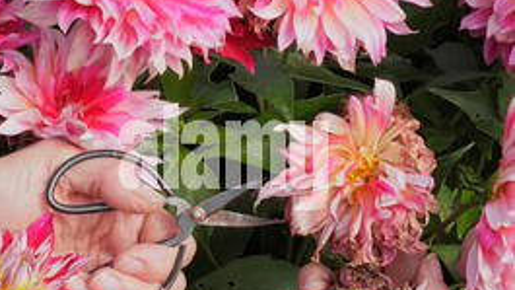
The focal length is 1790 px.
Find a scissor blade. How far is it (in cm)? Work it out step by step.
Pixel: (238, 220)
Endpoints: (205, 218), (284, 220)
Size in the image = sqrt((284 - 205)^2 + (220 - 218)^2) = 79 px
Physical size ≈ 5.3 cm
Distance from the camera = focal length * physical size / size in the image = 1790 * 5.3 / 79 = 120.1 cm
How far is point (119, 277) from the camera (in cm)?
118.7
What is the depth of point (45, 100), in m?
1.19
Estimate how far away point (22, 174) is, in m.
1.21
